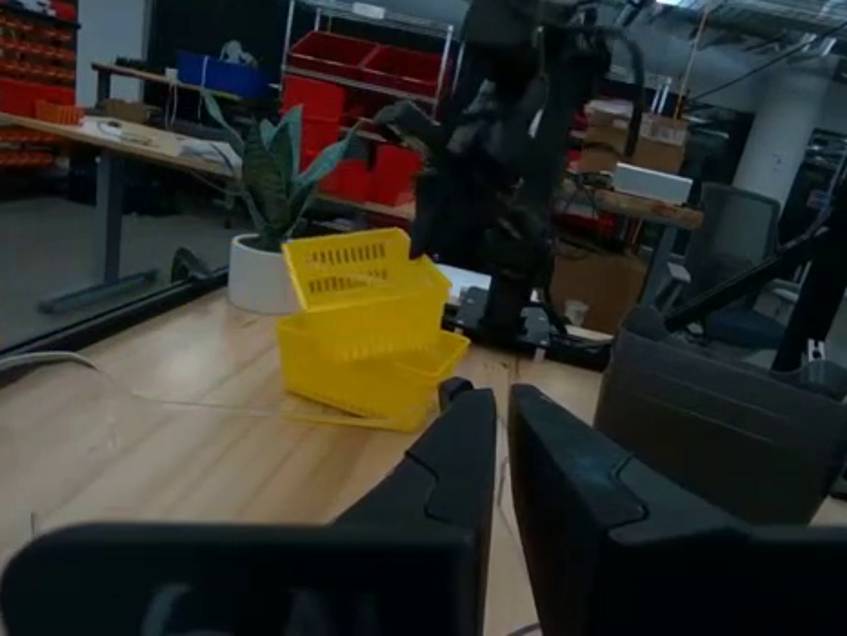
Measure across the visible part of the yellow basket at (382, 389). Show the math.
Physical size ≈ 13.5 cm
Opposite edges: (283, 365), (438, 383)
Size in pixels = sqrt((438 - 283)^2 + (383 - 365)^2) = 156 px
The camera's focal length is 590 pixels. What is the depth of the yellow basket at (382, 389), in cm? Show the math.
Depth = focal length * physical size / size in pixels = 590 * 13.5 / 156 = 51.1 cm
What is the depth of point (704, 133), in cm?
446.5
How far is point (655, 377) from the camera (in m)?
0.465
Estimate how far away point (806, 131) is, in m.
4.321
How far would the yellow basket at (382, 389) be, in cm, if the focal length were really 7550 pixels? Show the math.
Depth = focal length * physical size / size in pixels = 7550 * 13.5 / 156 = 653.4 cm
